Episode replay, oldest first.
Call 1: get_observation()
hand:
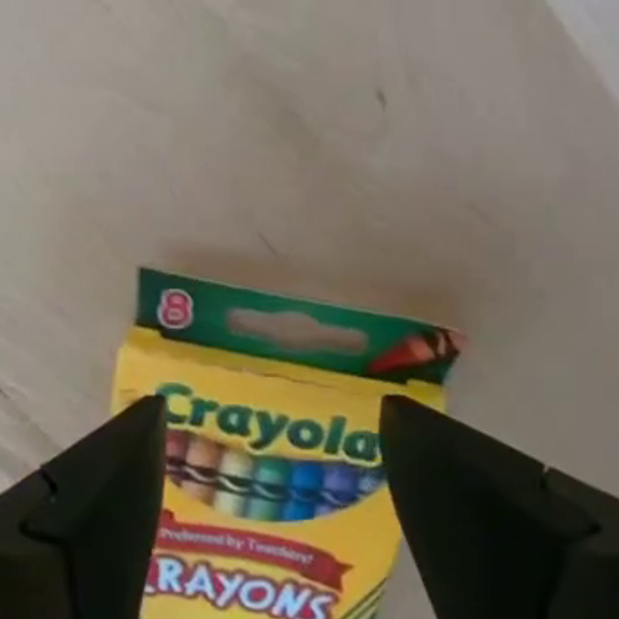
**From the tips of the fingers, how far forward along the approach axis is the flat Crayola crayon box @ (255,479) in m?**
About 0.011 m along the axis.

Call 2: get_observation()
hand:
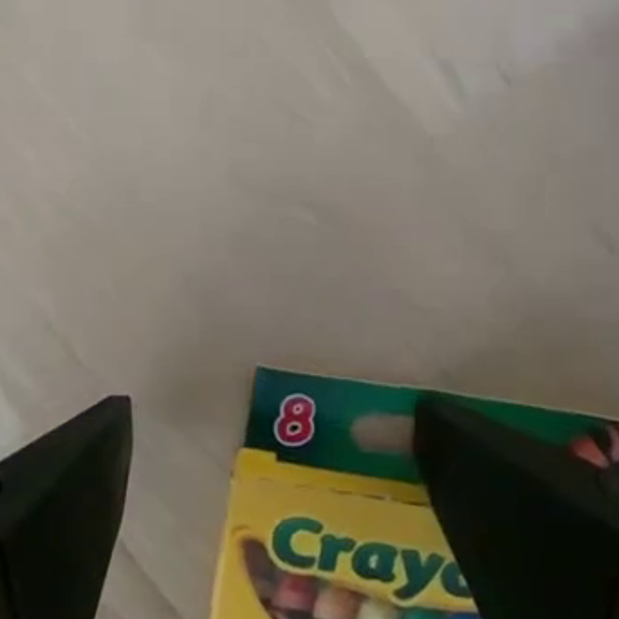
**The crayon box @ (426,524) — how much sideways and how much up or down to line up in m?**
The move is 0.025 m right and 0.013 m down.

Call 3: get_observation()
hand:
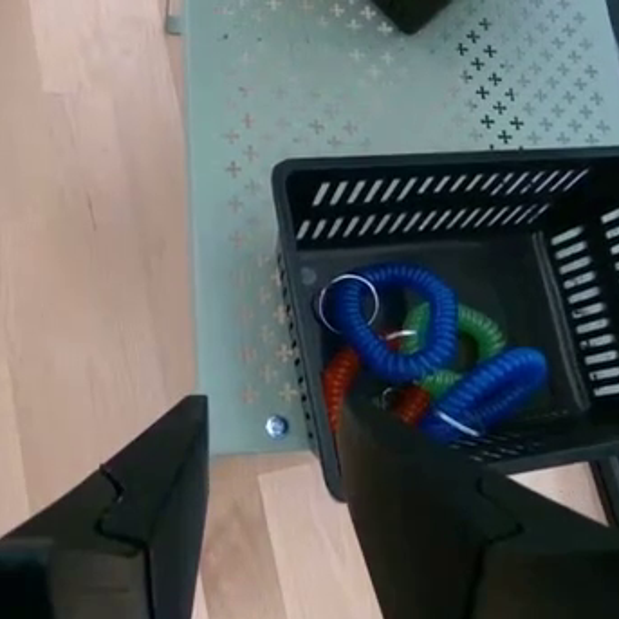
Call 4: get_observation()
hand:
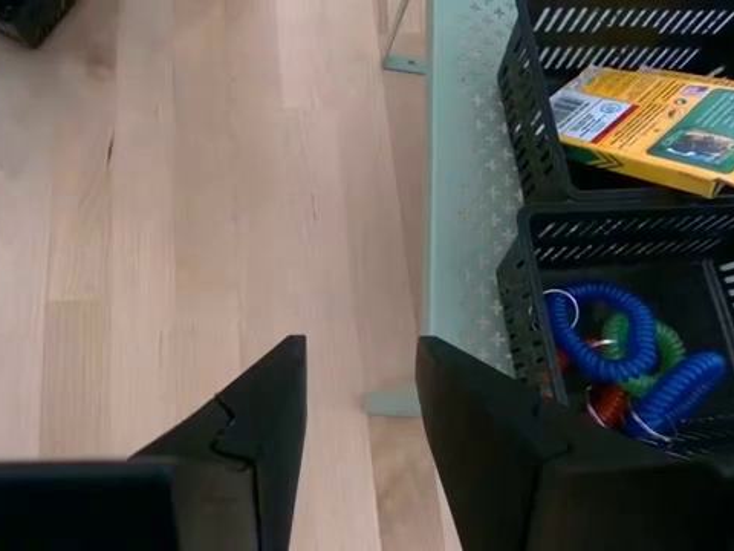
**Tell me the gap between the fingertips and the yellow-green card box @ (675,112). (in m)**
Around 0.230 m to the yellow-green card box @ (675,112).

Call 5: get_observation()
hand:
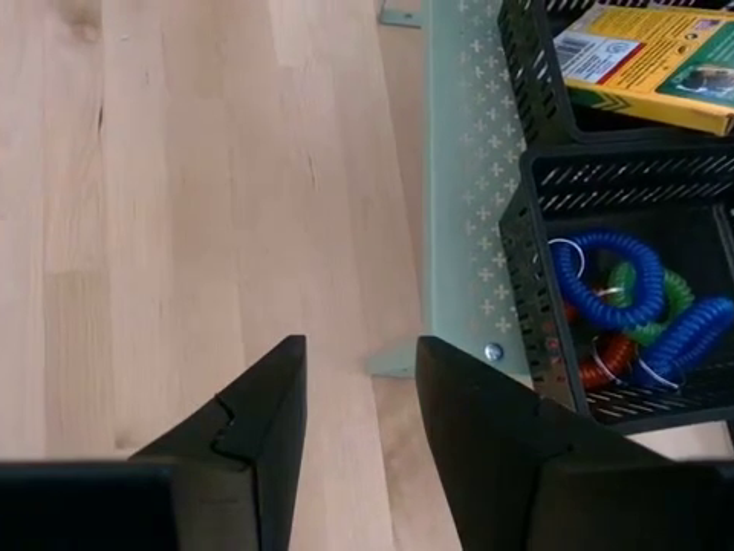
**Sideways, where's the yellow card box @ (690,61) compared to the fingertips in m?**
Probably 0.154 m right.

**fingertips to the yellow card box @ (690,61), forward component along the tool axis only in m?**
The yellow card box @ (690,61): 0.143 m.

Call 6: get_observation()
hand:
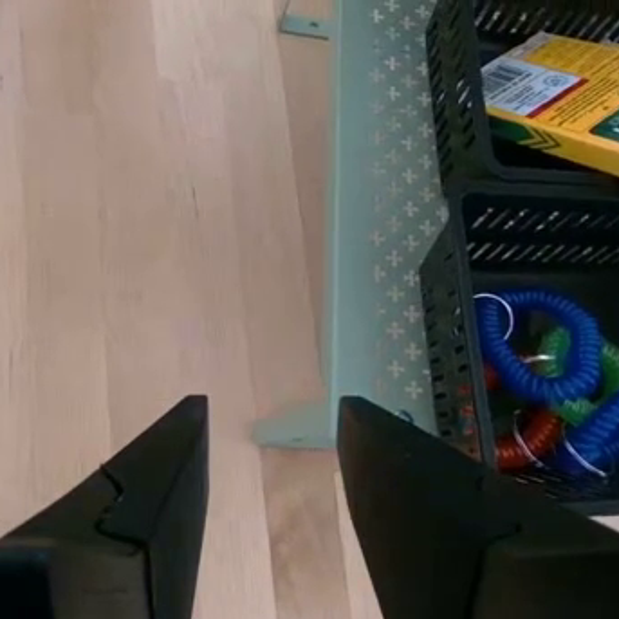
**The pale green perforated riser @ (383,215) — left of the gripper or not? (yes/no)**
No.

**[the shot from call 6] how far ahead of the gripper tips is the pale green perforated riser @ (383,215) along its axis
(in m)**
Roughly 0.159 m ahead of the tips.

